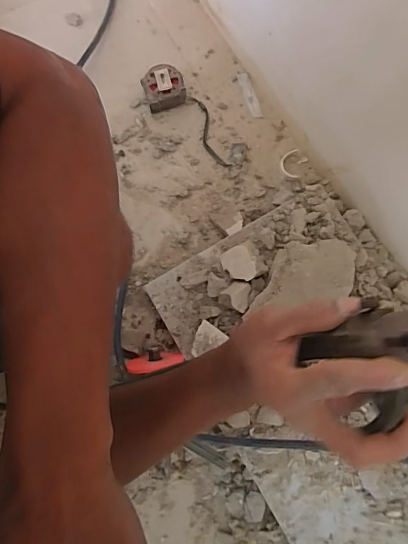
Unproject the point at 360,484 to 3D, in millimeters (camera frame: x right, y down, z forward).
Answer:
(206, 279, 557)

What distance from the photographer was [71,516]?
18.9 cm

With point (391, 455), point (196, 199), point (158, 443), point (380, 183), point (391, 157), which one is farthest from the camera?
point (196, 199)

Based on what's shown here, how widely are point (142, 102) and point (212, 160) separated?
0.496 ft

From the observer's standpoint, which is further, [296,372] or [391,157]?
[391,157]

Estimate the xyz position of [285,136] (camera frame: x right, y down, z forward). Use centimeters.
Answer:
(13.3, -22.1, 67.3)

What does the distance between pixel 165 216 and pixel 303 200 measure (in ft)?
0.69

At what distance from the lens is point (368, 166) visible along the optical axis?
1.789 feet

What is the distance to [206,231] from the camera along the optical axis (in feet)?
2.11

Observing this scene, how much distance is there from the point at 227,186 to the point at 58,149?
1.462 ft

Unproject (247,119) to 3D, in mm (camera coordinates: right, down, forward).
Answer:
(71, -253, 679)

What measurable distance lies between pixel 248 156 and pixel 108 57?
0.964 feet

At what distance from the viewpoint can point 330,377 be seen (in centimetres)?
24.2

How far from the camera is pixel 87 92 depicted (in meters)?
0.26

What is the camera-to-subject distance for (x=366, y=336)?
0.24 m

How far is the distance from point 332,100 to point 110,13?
423mm

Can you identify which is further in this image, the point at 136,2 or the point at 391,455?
the point at 136,2

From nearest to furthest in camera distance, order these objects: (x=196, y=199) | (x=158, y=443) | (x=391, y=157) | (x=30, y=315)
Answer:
(x=30, y=315) → (x=158, y=443) → (x=391, y=157) → (x=196, y=199)

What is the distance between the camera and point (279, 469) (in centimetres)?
55.7

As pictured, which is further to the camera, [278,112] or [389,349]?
[278,112]

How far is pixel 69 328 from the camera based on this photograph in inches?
8.51

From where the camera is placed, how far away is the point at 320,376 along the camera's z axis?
0.806ft

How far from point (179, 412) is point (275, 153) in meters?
0.47
